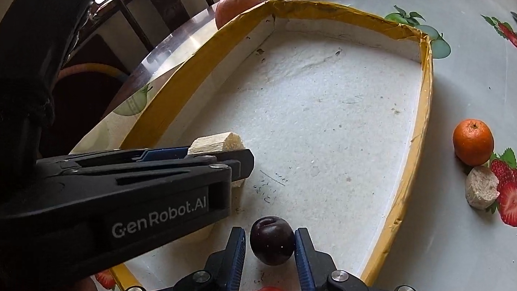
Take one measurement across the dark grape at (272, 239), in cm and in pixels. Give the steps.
Actual size ≈ 2.6 cm
Edge pixels: (272, 216), (272, 265)
Size in the image = 265 - 216 = 49 px
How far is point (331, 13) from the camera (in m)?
0.188
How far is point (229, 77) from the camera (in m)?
0.217
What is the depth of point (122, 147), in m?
0.152
